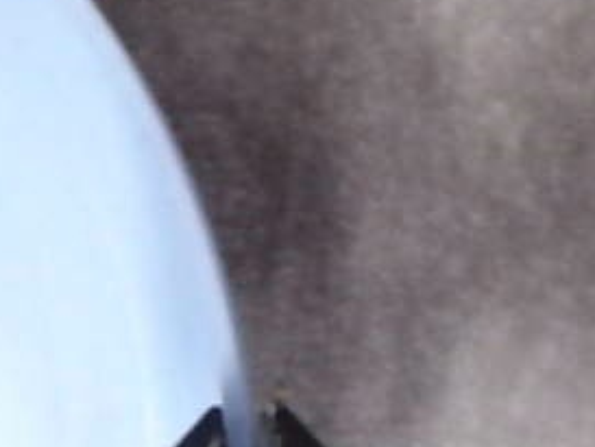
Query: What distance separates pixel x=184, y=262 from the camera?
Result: Looks like 0.148 meters.
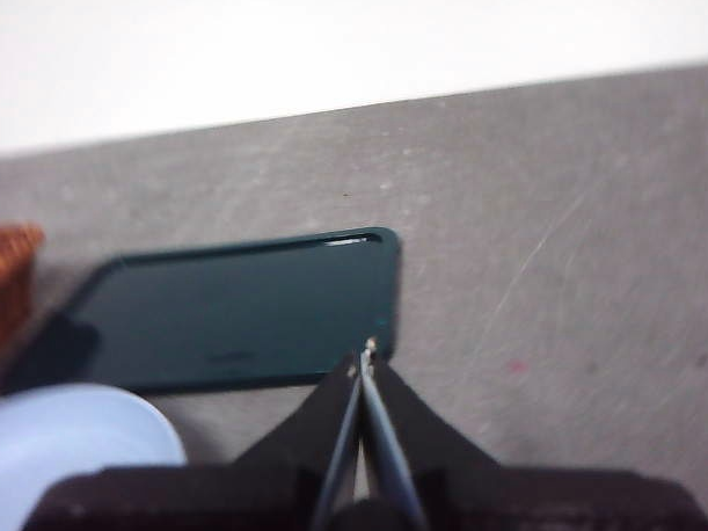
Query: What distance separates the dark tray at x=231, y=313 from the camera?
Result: Looks like 0.360 meters.
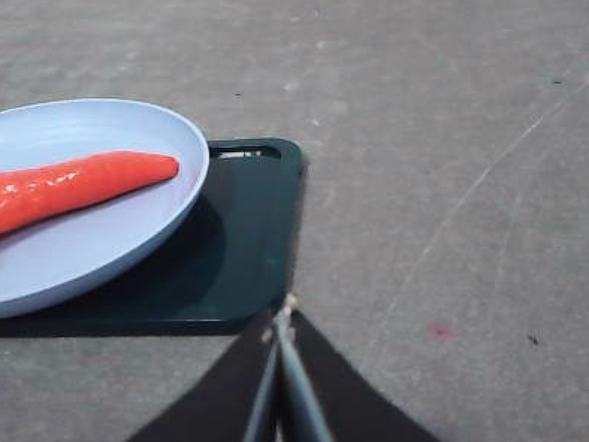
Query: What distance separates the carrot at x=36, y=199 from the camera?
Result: Looks like 0.339 meters.
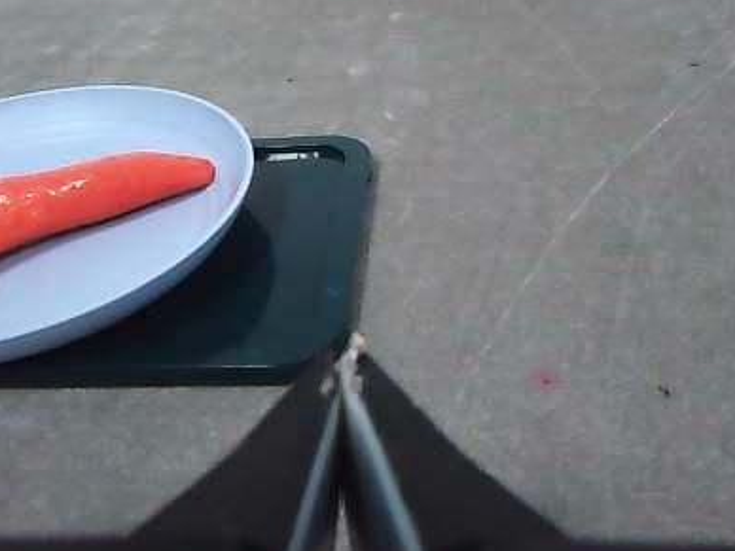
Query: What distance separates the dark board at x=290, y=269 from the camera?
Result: Looks like 0.339 meters.
